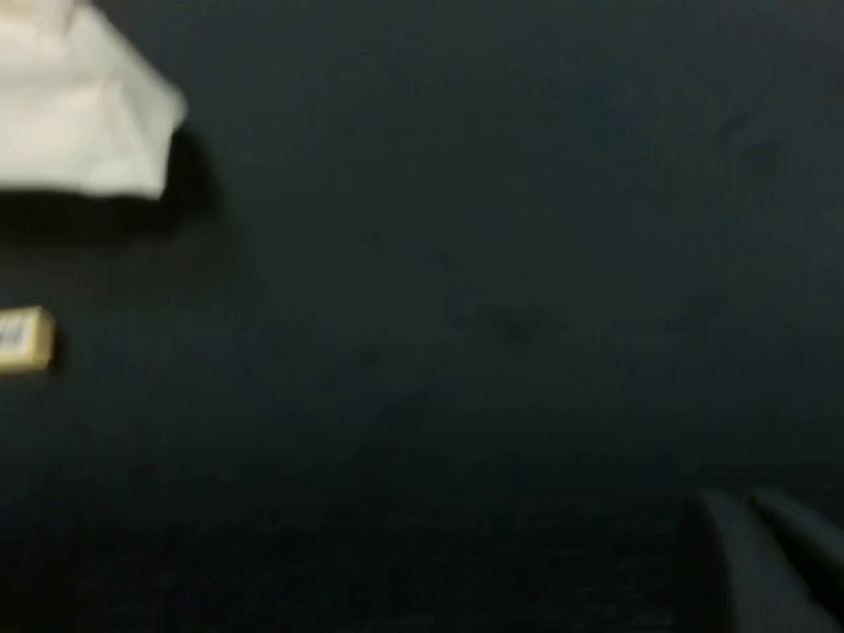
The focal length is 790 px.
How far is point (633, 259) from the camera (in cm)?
33.3
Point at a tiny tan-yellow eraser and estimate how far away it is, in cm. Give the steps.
Position in the image: (28, 329)
Opposite edges: (27, 307), (27, 372)
Span in the image = 372 - 307 = 65 px
True span: about 2.8 cm
Distance from the camera = focal length * true span / span in the image = 790 * 2.8 / 65 = 34.0 cm
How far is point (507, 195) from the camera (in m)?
0.352
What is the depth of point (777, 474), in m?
0.297
